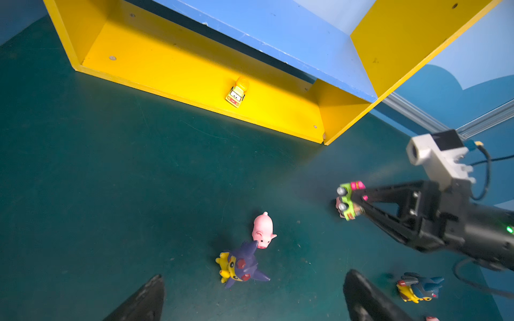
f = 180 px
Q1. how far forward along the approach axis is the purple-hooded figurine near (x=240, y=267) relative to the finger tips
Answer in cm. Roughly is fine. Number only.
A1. 8

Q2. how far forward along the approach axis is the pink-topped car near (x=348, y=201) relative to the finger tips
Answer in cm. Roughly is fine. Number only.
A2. 14

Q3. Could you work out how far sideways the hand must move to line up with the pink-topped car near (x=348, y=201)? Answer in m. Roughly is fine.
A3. right 0.13

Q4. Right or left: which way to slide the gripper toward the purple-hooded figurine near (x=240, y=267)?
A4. left

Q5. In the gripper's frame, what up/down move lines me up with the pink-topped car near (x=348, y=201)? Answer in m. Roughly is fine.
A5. down 0.05

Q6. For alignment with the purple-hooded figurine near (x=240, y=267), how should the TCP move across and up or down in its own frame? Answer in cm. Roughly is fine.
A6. left 1, down 9

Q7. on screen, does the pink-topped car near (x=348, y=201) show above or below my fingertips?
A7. above

